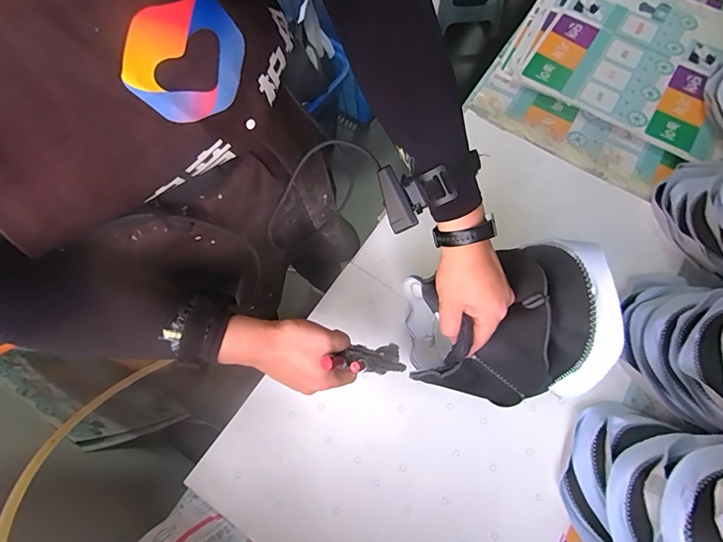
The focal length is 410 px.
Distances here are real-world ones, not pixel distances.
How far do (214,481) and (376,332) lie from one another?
31.0cm

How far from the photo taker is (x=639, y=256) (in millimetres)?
697

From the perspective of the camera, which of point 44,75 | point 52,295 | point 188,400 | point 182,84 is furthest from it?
point 188,400

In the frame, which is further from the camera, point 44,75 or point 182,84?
point 182,84

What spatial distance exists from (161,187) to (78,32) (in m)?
0.114

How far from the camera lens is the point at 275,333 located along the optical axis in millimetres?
421

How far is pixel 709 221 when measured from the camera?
25.68 inches

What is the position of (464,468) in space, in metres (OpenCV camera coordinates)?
(0.146, 0.281, 0.584)

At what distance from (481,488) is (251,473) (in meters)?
0.323

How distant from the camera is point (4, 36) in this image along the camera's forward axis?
0.617ft

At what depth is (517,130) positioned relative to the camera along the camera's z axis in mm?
805

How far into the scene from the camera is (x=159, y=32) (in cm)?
21.8

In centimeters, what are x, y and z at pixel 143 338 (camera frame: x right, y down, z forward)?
(-21.8, 6.8, 40.8)

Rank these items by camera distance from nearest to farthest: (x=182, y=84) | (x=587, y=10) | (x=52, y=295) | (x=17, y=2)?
(x=17, y=2) < (x=182, y=84) < (x=52, y=295) < (x=587, y=10)

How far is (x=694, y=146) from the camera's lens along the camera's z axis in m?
0.793

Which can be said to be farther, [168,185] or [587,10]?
[587,10]

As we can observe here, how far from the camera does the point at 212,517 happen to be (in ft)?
1.817

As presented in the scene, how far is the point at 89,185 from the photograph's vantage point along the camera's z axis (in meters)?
0.264

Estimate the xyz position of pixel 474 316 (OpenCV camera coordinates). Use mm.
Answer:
(123, 49, 445)

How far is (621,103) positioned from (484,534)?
32.59 inches

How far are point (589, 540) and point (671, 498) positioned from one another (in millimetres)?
167

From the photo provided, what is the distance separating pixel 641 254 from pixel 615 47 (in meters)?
0.494
